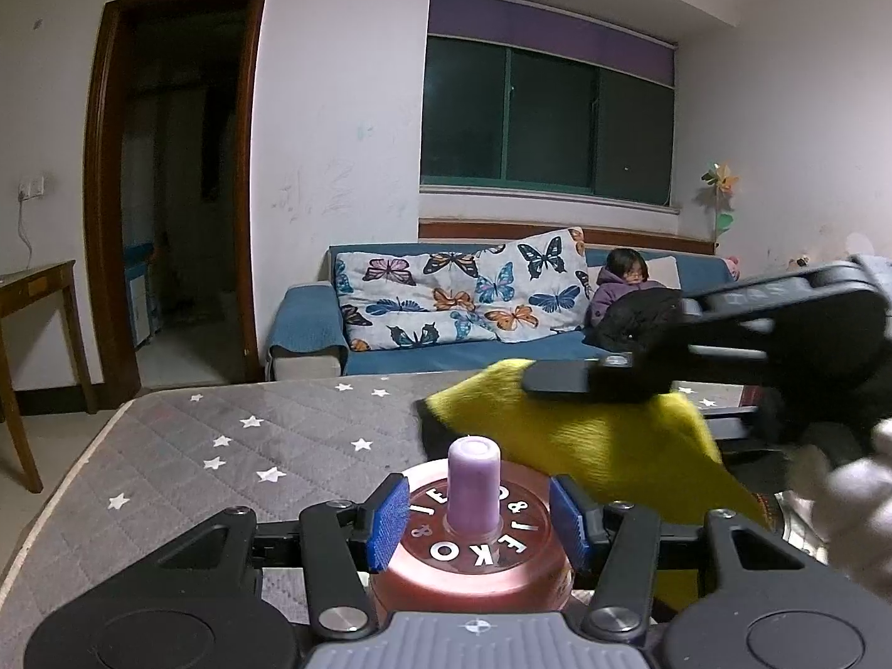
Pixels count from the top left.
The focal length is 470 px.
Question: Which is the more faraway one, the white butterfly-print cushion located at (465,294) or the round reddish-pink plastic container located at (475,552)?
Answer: The white butterfly-print cushion

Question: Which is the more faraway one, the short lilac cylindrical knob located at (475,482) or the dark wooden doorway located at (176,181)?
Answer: The dark wooden doorway

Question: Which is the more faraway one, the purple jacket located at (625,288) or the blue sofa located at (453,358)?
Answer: The purple jacket

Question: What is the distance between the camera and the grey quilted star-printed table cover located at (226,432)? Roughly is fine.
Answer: About 0.5m

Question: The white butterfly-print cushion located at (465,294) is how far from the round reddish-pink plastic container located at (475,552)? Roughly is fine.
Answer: About 1.9m

